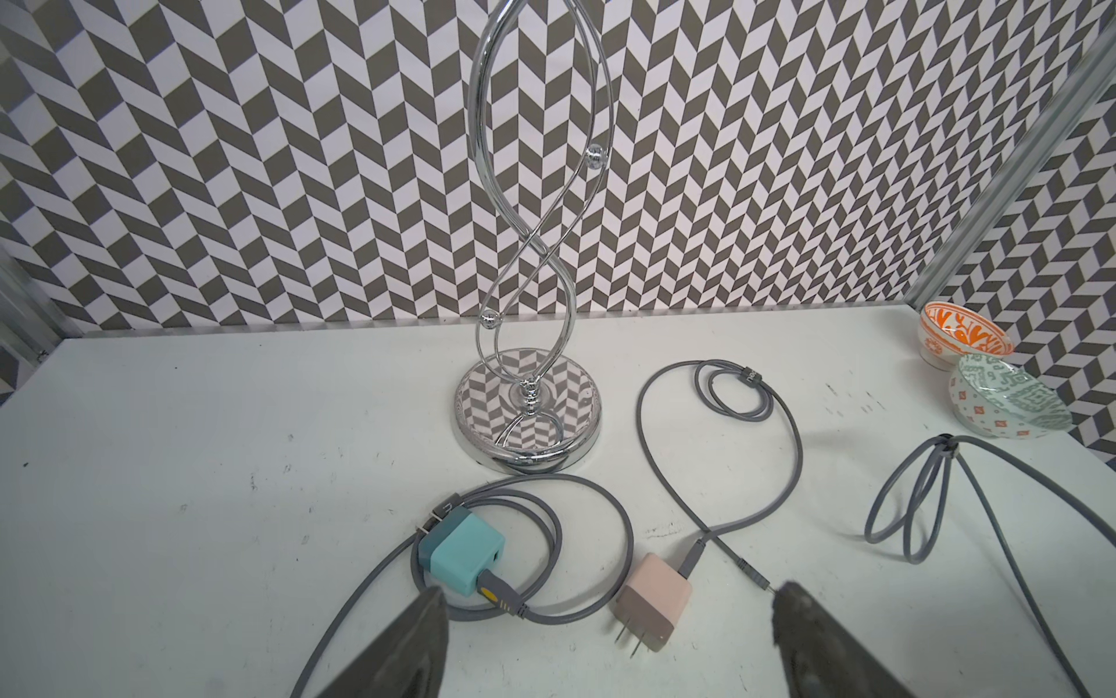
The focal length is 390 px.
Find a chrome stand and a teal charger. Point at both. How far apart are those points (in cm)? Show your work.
Chrome stand: pixel (525, 398), depth ≈ 38.9 cm
Teal charger: pixel (462, 544), depth ≈ 28.5 cm
Difference in the image plane ≈ 9.7 cm
Depth difference = 38.9 - 28.5 = 10.4 cm
Total distance = √(difference in the image plane² + depth difference²) = √(9.7² + 10.4²) = 14.2 cm
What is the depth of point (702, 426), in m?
0.432
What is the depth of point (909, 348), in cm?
60.5
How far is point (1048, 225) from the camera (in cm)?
55.3
